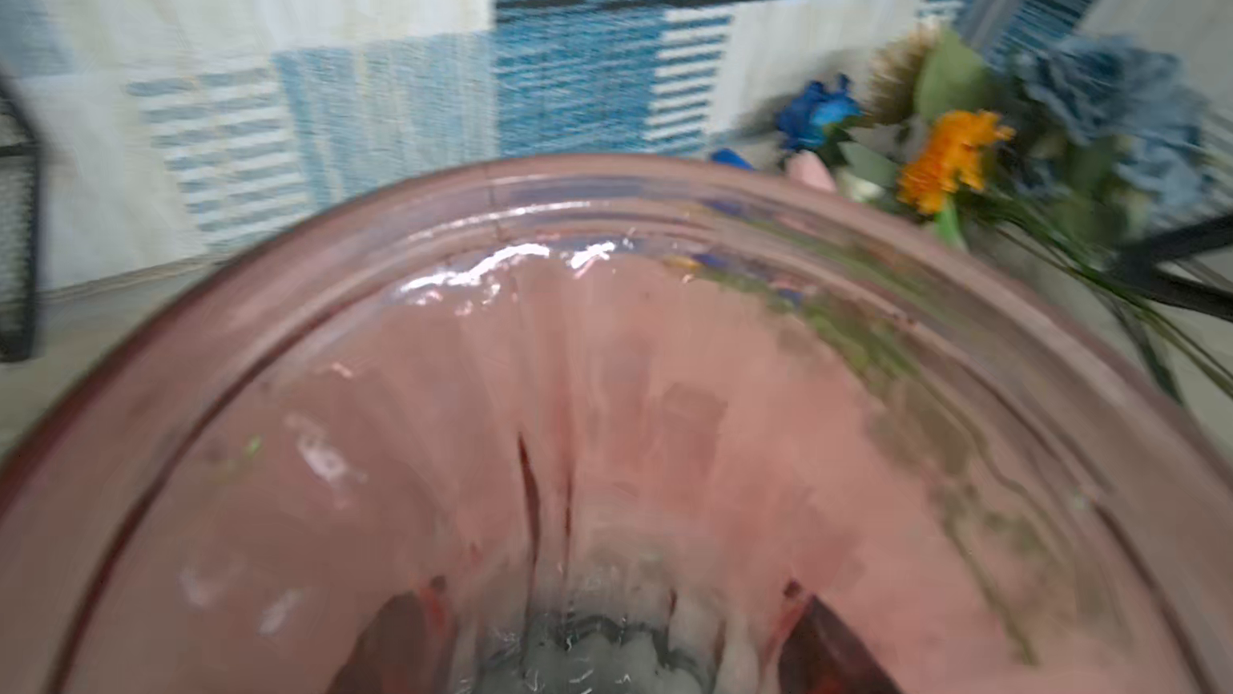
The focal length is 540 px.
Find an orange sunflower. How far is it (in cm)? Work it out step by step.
Pixel: (966, 132)
Opposite edges: (927, 142), (983, 180)
Apparent span = sqrt((983 - 927)^2 + (180 - 142)^2) = 68 px
Actual span ≈ 5.1 cm
Depth = focal length * actual span / apparent span = 540 * 5.1 / 68 = 40.5 cm
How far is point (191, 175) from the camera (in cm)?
31.5
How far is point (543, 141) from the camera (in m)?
0.430
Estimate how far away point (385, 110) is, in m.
0.350
